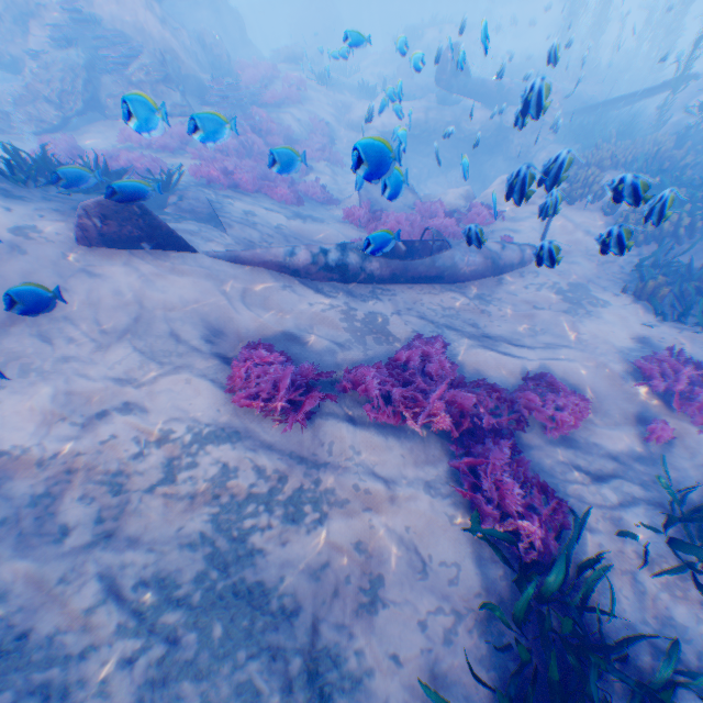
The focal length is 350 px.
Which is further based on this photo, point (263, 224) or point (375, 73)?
point (375, 73)

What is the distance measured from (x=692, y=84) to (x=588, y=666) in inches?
1019

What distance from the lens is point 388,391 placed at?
5.53m

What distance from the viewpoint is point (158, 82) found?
13867 millimetres

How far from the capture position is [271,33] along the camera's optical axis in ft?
159

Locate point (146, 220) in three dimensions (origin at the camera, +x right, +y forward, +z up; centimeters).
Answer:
(-357, 613, 229)

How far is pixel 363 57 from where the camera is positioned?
34.1 metres

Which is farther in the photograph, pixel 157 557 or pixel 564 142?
pixel 564 142

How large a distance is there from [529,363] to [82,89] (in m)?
17.5

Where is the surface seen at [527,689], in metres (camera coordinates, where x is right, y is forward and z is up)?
(1.71, 3.41, -3.28)

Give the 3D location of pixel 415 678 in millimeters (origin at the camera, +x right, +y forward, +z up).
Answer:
(660, 3609, -3356)

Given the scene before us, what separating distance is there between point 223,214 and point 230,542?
7483 mm

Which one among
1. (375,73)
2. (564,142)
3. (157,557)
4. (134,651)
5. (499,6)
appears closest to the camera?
(134,651)

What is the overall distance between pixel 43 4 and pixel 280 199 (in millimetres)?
13886

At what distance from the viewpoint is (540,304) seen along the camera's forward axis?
8188 mm

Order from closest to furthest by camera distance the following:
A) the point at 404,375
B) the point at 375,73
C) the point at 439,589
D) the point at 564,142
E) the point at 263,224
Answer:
the point at 439,589, the point at 404,375, the point at 263,224, the point at 564,142, the point at 375,73

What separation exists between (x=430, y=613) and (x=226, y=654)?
7.21ft

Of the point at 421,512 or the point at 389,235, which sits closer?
the point at 389,235

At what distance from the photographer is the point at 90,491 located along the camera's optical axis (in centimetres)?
416

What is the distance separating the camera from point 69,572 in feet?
12.1

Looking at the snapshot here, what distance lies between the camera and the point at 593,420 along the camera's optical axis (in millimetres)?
5961

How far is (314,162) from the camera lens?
53.2ft

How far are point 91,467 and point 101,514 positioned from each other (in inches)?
24.7
